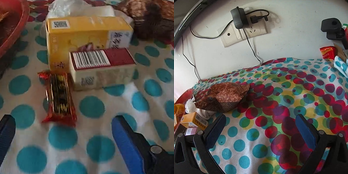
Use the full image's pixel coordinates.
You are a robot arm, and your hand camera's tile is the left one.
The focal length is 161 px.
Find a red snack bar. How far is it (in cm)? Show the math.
Location: (60, 97)
Endpoints: (55, 72), (60, 123)
Size in pixels = √((60 - 55)² + (123 - 72)²) = 51 px
Actual size ≈ 4.6 cm
Distance from the camera = focal length · actual size / size in pixels = 161 · 4.6 / 51 = 14.5 cm
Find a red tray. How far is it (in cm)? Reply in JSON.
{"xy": [11, 46], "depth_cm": 15.2}
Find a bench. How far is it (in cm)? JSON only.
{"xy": [157, 122], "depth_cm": 13.2}
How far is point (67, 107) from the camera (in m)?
0.131
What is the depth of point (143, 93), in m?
0.156
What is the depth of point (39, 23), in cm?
24.9
